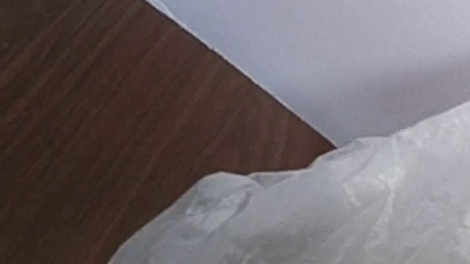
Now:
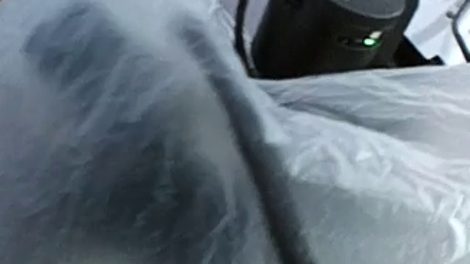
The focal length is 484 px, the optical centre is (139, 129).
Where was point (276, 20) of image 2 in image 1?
moved
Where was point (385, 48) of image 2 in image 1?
out of view
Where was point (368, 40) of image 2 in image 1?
out of view
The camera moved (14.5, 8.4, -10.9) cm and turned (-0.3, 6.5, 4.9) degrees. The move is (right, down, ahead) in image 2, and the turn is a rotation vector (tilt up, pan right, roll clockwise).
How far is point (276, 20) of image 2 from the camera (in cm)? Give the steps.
In image 1: it moved, so can't triangulate
Depth by eye: about 20.1 cm
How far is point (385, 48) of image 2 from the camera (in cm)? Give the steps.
In image 1: out of view, so can't triangulate
Depth by eye: about 20.1 cm
